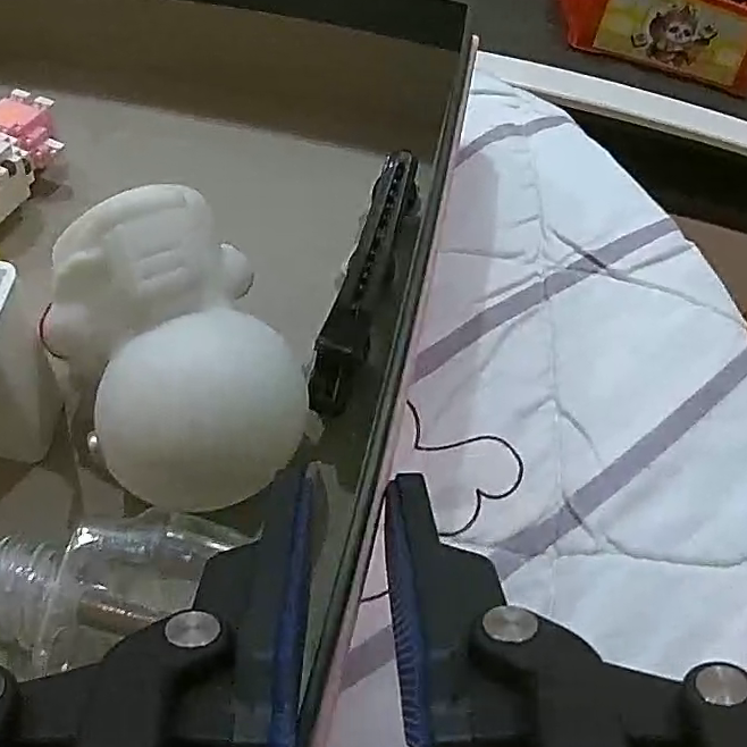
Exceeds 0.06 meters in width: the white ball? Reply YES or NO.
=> NO
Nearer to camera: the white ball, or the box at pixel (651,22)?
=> the white ball
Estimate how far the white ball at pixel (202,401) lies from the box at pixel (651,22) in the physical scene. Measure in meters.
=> 1.051 meters
